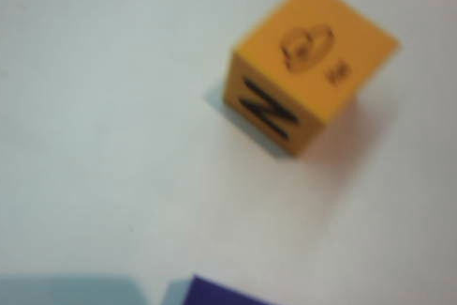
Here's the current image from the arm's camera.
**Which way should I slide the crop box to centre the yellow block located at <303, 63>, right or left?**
right

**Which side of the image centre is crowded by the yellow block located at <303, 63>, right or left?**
right

